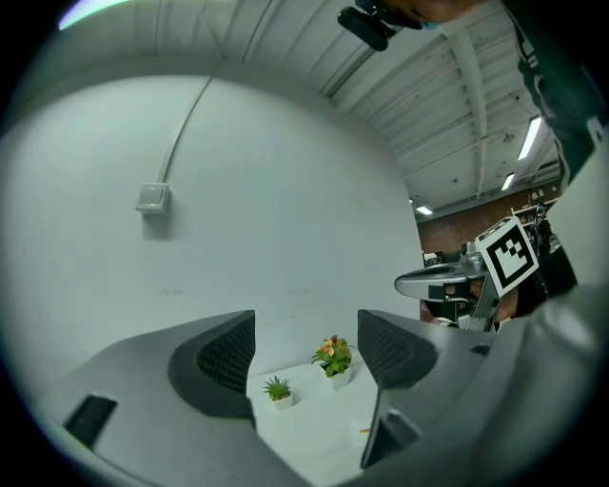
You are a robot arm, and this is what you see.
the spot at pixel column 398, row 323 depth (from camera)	60 mm
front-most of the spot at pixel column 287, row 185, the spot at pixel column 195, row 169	The spot at pixel column 195, row 169
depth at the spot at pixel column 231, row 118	487 mm
